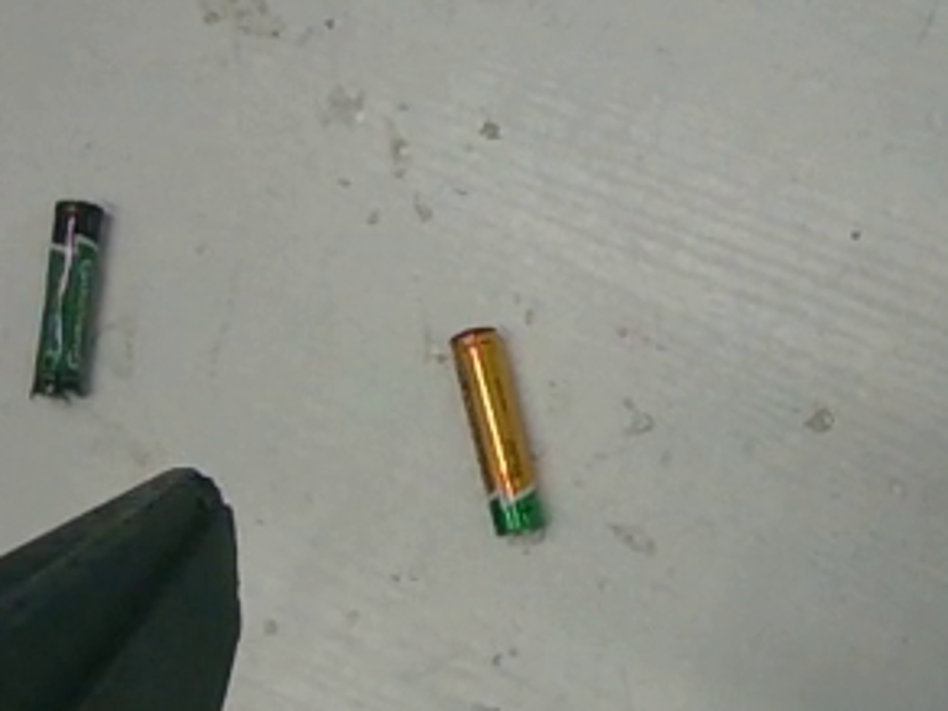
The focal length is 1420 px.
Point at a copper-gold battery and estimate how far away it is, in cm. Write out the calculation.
Position in the image: (491, 433)
Endpoints: (474, 330), (525, 535)
Span in the image = √((525 − 474)² + (535 − 330)²) = 211 px
True span ≈ 4.3 cm
Depth = focal length × true span ÷ span in the image = 1420 × 4.3 ÷ 211 = 28.9 cm
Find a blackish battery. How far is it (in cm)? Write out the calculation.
Position in the image: (66, 293)
Endpoints: (59, 399), (84, 202)
Span in the image = √((84 − 59)² + (399 − 202)²) = 199 px
True span ≈ 4.3 cm
Depth = focal length × true span ÷ span in the image = 1420 × 4.3 ÷ 199 = 30.7 cm
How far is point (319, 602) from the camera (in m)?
0.295
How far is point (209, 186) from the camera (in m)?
0.312
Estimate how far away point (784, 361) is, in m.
0.290
